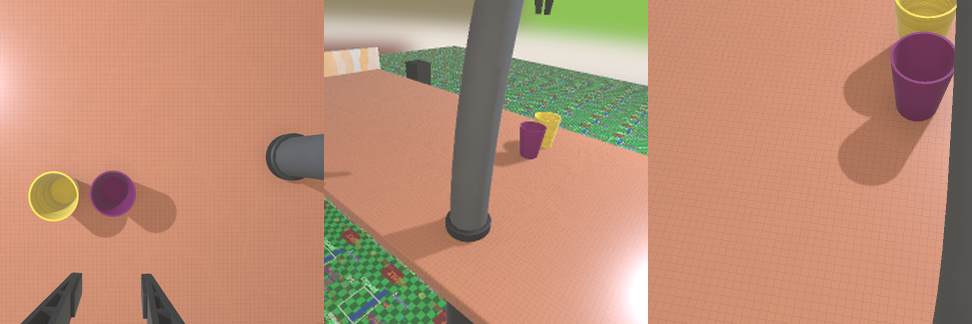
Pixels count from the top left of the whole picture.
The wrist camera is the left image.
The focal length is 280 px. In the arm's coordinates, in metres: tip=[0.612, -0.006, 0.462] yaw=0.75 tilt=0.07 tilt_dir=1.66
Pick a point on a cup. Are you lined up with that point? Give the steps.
Cup: at (112, 193)
Where the gripper would land: (115, 199)
Error right in the image ≈ -0.005 m
Error up in the image ≈ 0.013 m
Image right, in the arm's axes = (cos(yaw), sin(yaw)) = (cos(0.75), sin(0.75)) = (0.732, 0.682)
Image up, in the arm's axes = (-sin(yaw), cos(yaw)) = (-0.682, 0.732)
Move = error right × image right + error up × image up = -0.005 × (0.732, 0.682) + 0.013 × (-0.682, 0.732) = (-0.013, 0.006) m
Goal = tip + move = (0.612, -0.006) + (-0.013, 0.006) = (0.599, 0.000) m
Length of the move = √((-0.013)² + 0.006²) = 0.014 m
Lined up (within 0.02 m)? 0.014 < 0.02, so yes
